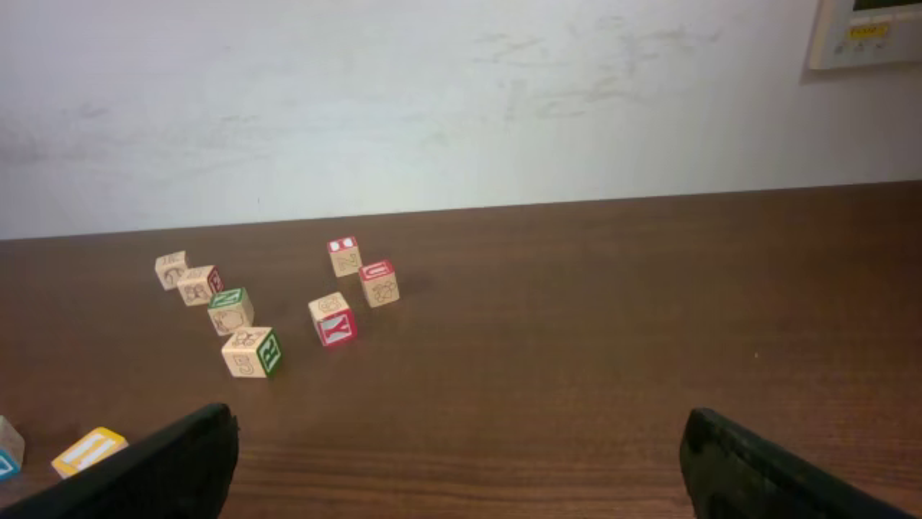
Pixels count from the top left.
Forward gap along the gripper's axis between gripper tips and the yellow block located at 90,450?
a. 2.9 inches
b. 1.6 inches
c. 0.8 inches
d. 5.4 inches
d
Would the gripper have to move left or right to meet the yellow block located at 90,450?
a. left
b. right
a
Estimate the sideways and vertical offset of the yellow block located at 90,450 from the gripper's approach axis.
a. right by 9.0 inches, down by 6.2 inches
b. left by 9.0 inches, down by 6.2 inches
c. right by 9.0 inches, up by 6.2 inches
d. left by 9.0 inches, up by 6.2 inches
b
